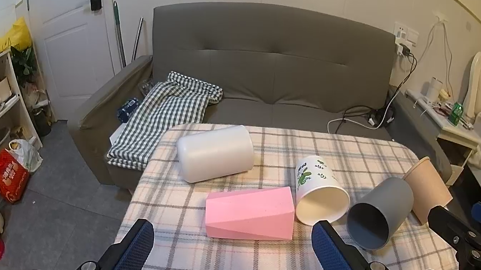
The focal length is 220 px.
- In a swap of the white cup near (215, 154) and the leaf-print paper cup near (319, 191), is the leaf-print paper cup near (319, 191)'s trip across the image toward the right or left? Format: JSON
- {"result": "left"}
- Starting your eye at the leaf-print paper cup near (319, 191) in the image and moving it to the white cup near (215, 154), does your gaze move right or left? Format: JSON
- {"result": "left"}
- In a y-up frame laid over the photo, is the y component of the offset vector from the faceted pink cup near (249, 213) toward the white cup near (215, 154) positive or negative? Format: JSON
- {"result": "positive"}
